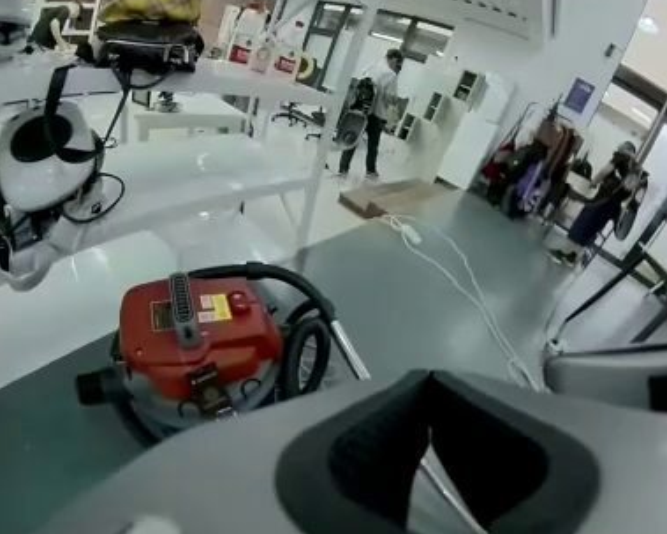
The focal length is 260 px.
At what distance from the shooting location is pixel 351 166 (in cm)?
358.5

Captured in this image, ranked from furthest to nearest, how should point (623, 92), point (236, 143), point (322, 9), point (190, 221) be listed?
1. point (322, 9)
2. point (623, 92)
3. point (190, 221)
4. point (236, 143)

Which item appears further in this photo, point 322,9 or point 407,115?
point 322,9

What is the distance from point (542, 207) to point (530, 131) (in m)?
1.10

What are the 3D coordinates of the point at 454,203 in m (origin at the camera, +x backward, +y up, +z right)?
(-2.612, 0.695, 1.299)

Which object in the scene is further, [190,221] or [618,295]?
[618,295]

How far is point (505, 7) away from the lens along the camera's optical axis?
2.10m

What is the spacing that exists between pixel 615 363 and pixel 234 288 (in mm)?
568

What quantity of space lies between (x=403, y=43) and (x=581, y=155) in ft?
11.97

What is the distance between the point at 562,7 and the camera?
4.739ft

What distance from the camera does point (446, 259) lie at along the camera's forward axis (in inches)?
63.39

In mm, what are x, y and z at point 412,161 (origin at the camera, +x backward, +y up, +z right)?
(-3658, 1600, 1129)

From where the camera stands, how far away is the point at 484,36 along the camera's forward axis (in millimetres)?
2601

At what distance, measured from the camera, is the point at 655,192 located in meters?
1.86

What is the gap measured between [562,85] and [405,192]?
2794 mm

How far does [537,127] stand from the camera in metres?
2.28

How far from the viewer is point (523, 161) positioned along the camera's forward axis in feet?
8.23

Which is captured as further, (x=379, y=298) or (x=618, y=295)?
(x=618, y=295)

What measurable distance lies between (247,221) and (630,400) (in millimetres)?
1726

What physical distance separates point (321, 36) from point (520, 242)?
5.95m

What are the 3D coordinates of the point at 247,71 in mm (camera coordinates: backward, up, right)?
(-738, 595, -311)

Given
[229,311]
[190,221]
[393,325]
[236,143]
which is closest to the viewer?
[229,311]

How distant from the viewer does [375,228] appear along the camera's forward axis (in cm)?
171.6
